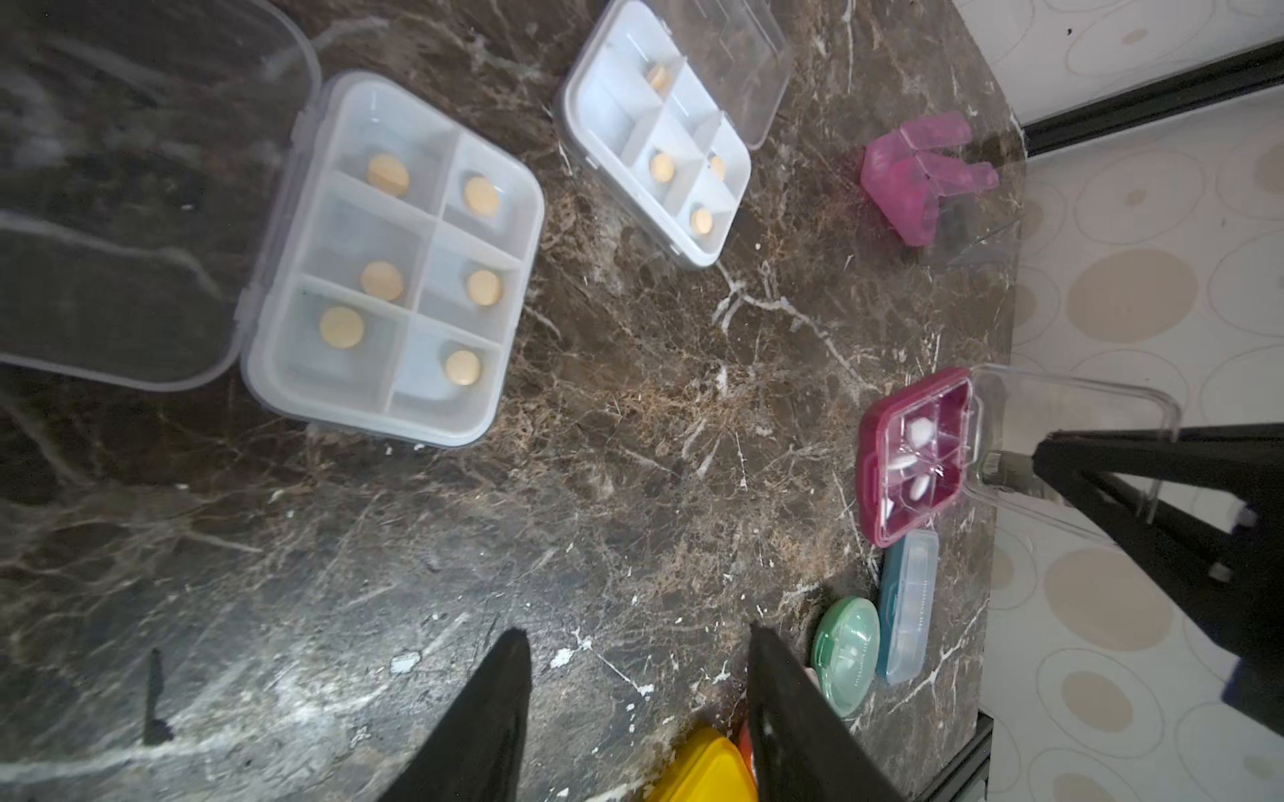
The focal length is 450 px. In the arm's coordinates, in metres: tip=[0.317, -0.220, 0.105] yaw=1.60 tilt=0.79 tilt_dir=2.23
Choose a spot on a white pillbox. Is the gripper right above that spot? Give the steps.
White pillbox: at (390, 264)
Spot straight below the gripper: (479, 538)
Gap right in the picture ≈ -0.029 m
Gap up in the picture ≈ 0.089 m
Picture right, in the arm's axes = (cos(yaw), sin(yaw)) = (cos(1.60), sin(1.60)) = (-0.029, 1.000)
Picture up, in the arm's axes = (-sin(yaw), cos(yaw)) = (-1.000, -0.029)
Move = gap right × picture right + gap up × picture up = -0.029 × (-0.029, 1.000) + 0.089 × (-1.000, -0.029) = (-0.088, -0.032) m
Goal = tip + move = (0.317, -0.220) + (-0.088, -0.032) = (0.229, -0.252) m
Length of the move = √((-0.088)² + (-0.032)²) = 0.094 m
Lined up (within 0.02 m)? 0.094 ≥ 0.02, so no
